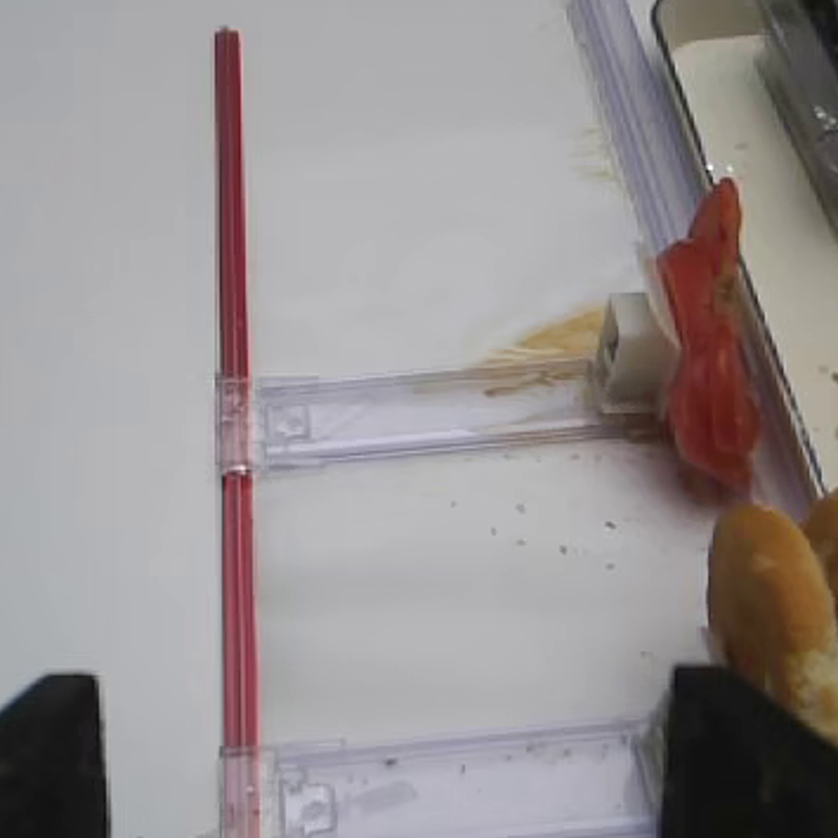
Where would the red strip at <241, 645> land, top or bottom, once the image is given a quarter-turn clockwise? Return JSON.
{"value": "top"}

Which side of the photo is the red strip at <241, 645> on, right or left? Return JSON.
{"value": "left"}

